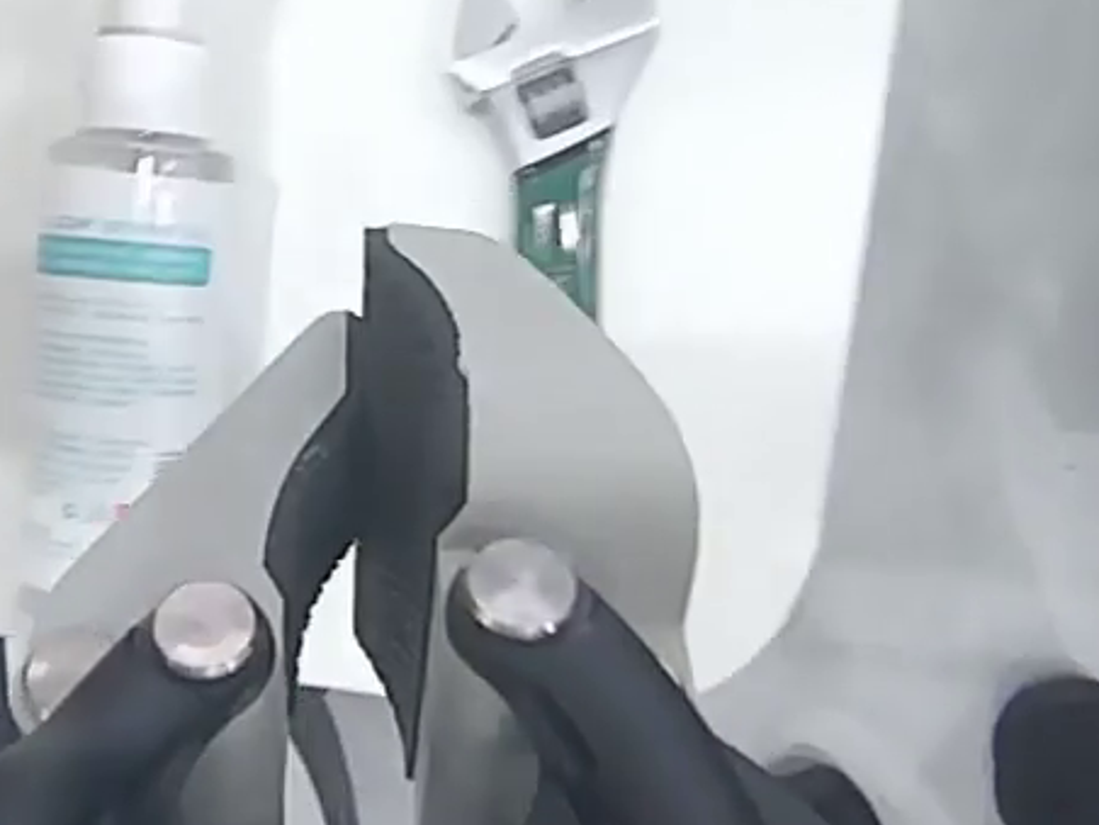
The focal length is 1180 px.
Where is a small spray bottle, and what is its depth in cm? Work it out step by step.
Position in the image: (134, 191)
Opposite edges: (36, 253), (223, 263)
Size in the image = sqrt((223 - 36)^2 + (263 - 253)^2) = 187 px
Physical size: about 3.5 cm
Distance from the camera = focal length * physical size / size in the image = 1180 * 3.5 / 187 = 22.1 cm
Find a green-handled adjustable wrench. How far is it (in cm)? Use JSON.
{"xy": [555, 83], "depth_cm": 23.9}
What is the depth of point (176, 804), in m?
0.081
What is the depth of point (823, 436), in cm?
24.5
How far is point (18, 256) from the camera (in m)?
0.259
